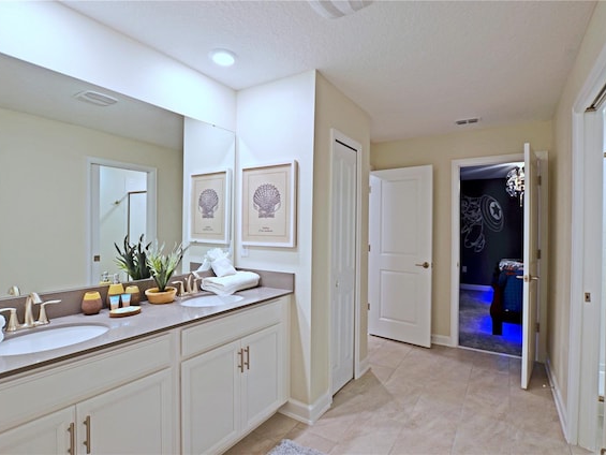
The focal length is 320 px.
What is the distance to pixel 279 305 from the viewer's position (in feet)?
7.20

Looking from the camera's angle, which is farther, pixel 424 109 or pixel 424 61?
pixel 424 109

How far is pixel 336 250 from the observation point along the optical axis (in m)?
2.52

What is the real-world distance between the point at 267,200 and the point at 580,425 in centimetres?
247

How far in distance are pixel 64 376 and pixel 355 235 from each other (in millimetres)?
2183

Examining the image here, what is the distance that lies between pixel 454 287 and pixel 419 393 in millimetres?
1419

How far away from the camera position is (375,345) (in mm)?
3644

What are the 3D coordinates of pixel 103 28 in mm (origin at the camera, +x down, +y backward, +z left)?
(-1090, -1754, 1091)

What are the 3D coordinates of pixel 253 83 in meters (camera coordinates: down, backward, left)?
(-1.11, -2.43, 0.38)

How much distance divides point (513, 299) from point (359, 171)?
2.79 meters

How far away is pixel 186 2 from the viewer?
1.56 meters

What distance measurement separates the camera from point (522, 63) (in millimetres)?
2065

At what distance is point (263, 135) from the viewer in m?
2.43

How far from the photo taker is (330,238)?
2.39 m

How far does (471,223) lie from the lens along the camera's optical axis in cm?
658

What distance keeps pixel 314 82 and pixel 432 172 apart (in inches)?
79.3

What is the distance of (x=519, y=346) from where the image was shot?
11.6 feet

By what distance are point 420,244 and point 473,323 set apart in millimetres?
1825

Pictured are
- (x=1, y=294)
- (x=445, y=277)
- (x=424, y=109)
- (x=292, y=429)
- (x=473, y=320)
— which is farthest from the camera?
(x=473, y=320)

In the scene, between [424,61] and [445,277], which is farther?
[445,277]

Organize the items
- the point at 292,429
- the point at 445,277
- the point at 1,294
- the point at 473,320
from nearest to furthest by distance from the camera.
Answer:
the point at 1,294 < the point at 292,429 < the point at 445,277 < the point at 473,320

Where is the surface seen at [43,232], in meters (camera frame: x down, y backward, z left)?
(0.02, -1.60, 1.29)

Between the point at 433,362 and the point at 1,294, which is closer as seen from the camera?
the point at 1,294
